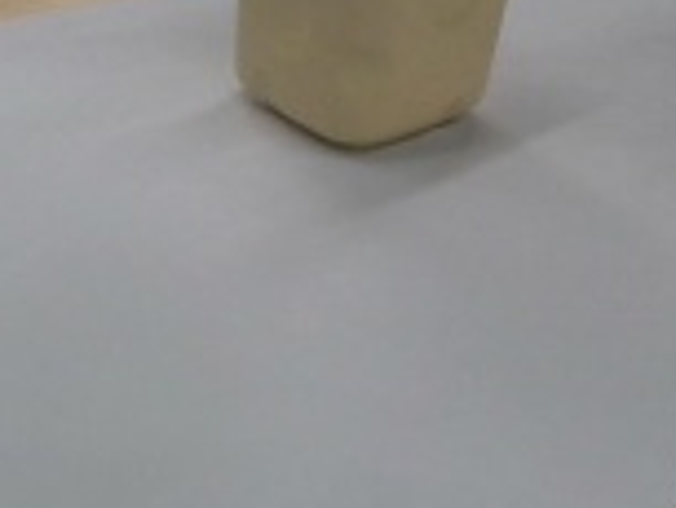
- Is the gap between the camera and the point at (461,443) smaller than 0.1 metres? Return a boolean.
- false
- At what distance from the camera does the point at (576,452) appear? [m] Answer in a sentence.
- The camera sees the point at (576,452) at a depth of 0.251 metres.
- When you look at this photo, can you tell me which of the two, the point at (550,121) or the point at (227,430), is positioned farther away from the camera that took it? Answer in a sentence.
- Of the point at (550,121) and the point at (227,430), the one with the larger depth is the point at (550,121).
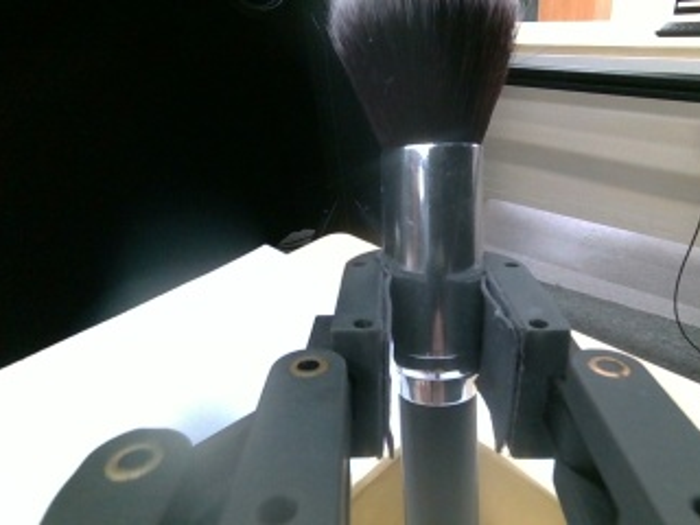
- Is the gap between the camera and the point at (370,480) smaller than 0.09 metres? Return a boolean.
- false
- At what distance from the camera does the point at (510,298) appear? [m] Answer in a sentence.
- The camera sees the point at (510,298) at a depth of 0.082 metres.
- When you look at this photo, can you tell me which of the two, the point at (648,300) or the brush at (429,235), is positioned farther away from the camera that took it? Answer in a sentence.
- Of the point at (648,300) and the brush at (429,235), the one with the larger depth is the point at (648,300).
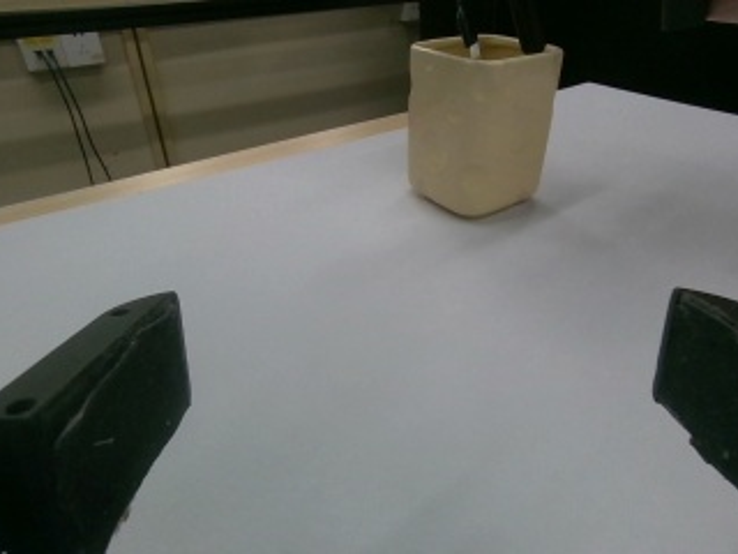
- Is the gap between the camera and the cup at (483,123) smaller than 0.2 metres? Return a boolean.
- false
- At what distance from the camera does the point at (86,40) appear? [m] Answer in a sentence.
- The camera sees the point at (86,40) at a depth of 1.212 metres.
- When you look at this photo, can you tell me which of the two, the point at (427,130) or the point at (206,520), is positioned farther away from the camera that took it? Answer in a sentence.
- Of the point at (427,130) and the point at (206,520), the one with the larger depth is the point at (427,130).
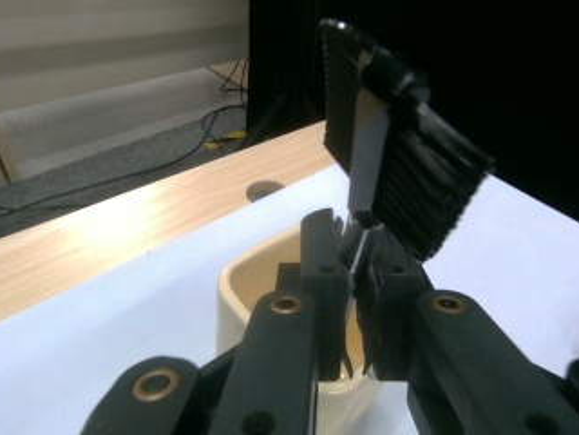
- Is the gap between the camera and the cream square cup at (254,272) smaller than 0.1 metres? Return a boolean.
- false
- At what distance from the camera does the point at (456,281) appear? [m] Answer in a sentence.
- The camera sees the point at (456,281) at a depth of 0.347 metres.
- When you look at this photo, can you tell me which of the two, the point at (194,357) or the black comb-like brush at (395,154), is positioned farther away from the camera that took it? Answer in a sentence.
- Of the point at (194,357) and the black comb-like brush at (395,154), the one with the larger depth is the point at (194,357).
